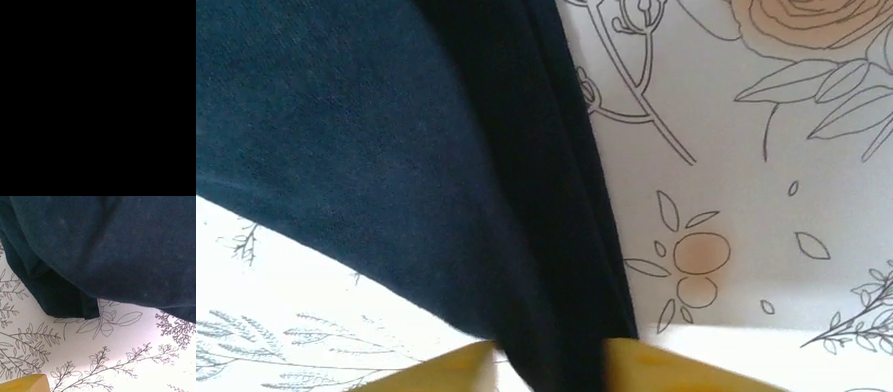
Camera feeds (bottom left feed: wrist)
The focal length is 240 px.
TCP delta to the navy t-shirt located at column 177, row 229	right 29 millimeters, up 43 millimeters, forward 90 millimeters
